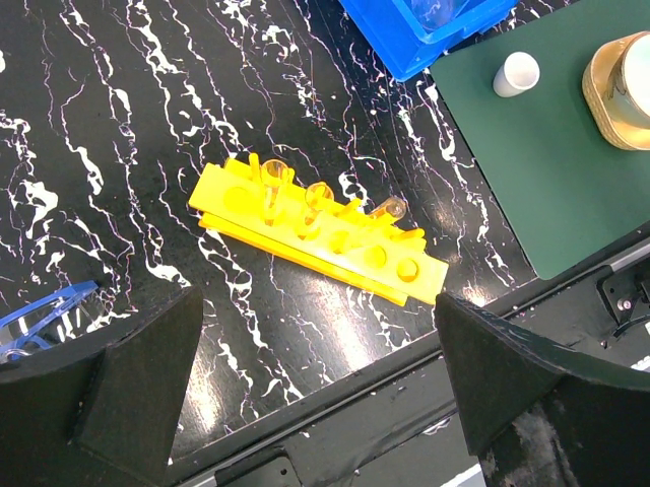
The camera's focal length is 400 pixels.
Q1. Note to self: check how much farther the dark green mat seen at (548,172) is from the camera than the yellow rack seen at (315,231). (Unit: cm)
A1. It's 15.4 cm deeper.

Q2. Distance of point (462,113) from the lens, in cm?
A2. The depth is 47.8 cm.

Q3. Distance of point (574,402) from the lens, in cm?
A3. Somewhere near 7.0 cm.

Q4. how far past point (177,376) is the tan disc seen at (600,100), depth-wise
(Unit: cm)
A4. Depth difference is 35.3 cm.

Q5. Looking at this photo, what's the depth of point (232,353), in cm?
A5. Around 40.0 cm.

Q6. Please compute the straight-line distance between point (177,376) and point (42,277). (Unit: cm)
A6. roughly 34.6 cm

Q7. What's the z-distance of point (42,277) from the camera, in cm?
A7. That's 37.9 cm.

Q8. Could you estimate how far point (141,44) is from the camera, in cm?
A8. It's about 42.5 cm away.

